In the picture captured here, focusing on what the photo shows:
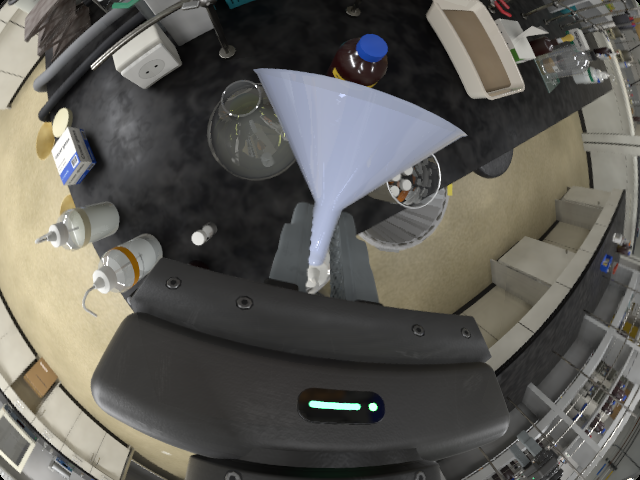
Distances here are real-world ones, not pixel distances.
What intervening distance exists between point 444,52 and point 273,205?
0.542 meters

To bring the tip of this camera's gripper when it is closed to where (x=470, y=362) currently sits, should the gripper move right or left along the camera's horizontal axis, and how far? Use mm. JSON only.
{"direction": "right", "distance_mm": 47}

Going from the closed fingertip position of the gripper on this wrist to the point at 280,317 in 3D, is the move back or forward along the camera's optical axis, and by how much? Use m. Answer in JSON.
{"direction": "back", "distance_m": 0.095}

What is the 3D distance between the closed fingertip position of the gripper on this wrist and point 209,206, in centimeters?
32.8

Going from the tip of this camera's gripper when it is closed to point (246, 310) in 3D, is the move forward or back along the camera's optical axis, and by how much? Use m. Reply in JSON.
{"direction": "back", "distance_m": 0.096}

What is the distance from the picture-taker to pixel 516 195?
4.837 feet

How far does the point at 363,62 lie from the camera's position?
0.833 ft

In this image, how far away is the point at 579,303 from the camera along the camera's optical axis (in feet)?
2.785

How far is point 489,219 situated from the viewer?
1469 millimetres

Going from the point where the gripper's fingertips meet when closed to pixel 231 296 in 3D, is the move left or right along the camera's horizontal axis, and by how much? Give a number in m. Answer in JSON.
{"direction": "left", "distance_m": 0.024}

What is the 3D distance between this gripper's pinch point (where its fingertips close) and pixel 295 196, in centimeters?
28.6

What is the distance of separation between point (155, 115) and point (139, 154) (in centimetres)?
8.2

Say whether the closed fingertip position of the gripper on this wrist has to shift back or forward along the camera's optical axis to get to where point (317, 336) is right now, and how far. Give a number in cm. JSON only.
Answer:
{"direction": "back", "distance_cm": 9.7}

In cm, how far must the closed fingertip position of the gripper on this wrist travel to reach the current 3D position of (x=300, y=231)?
3.9

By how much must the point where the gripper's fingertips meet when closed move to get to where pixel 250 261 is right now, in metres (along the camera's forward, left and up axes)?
(0.290, 0.134, -0.053)

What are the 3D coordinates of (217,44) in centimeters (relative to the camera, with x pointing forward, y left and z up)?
(32.4, 19.9, 37.9)

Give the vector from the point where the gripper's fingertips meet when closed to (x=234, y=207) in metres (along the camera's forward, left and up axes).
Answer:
(0.261, 0.156, 0.047)

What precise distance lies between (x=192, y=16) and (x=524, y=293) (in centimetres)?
213.0

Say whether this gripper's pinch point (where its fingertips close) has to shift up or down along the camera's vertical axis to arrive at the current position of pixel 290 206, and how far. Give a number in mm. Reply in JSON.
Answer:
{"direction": "up", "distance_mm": 49}

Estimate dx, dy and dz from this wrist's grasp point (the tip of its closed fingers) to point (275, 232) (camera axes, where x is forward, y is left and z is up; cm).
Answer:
(28.5, 8.3, 0.2)
